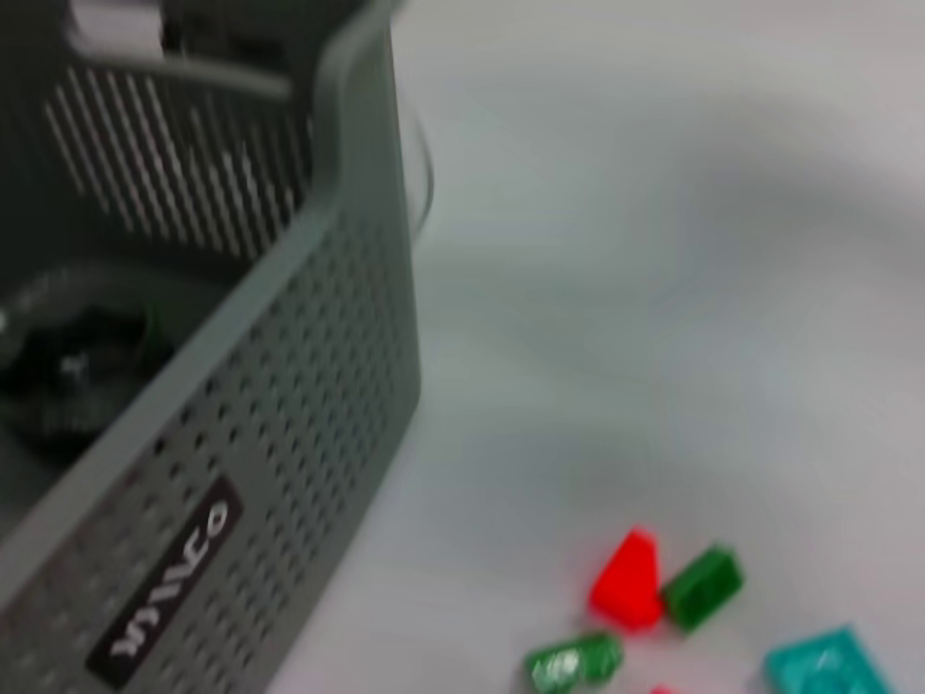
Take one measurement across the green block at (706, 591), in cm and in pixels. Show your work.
Physical size: about 1.8 cm
Edges: (687, 568), (720, 606)
Size in the image = sqrt((720 - 687)^2 + (606 - 568)^2) = 50 px
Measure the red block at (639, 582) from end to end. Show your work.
Physical size: about 2.8 cm
Edges: (614, 620), (657, 556)
Size in the image = sqrt((657 - 614)^2 + (620 - 556)^2) = 77 px
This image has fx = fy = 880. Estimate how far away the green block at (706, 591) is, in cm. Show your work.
Depth = focal length * physical size / size in the image = 880 * 1.8 / 50 = 31.7 cm
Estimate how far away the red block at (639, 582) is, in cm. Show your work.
Depth = focal length * physical size / size in the image = 880 * 2.8 / 77 = 32.0 cm
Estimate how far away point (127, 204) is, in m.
0.428
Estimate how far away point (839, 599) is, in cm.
32.0
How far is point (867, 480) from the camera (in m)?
0.353
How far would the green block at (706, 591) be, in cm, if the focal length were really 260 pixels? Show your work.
Depth = focal length * physical size / size in the image = 260 * 1.8 / 50 = 9.4 cm
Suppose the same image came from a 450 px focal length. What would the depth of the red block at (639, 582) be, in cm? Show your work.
Depth = focal length * physical size / size in the image = 450 * 2.8 / 77 = 16.4 cm
